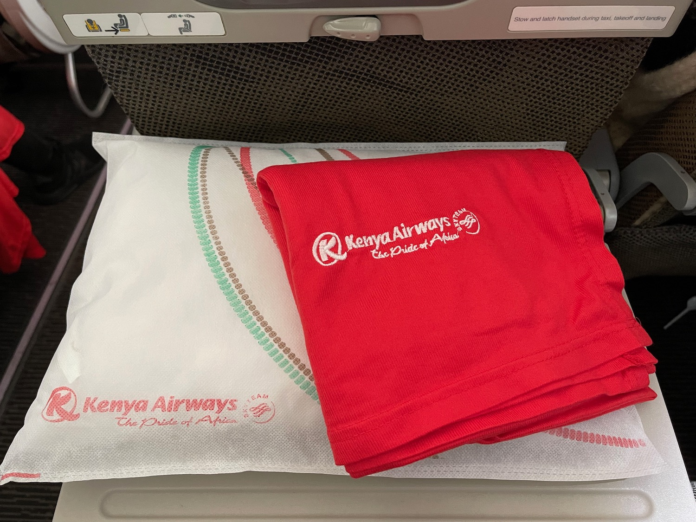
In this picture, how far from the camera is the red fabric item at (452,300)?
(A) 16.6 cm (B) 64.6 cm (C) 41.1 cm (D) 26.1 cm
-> C
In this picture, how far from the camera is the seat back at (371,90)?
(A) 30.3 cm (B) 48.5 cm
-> B
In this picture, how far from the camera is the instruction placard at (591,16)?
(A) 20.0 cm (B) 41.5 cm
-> B
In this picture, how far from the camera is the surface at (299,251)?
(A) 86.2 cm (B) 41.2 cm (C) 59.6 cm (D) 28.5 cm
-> B
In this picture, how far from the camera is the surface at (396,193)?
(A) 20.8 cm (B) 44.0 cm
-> B
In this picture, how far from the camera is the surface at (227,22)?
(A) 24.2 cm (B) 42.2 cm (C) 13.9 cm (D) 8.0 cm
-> B
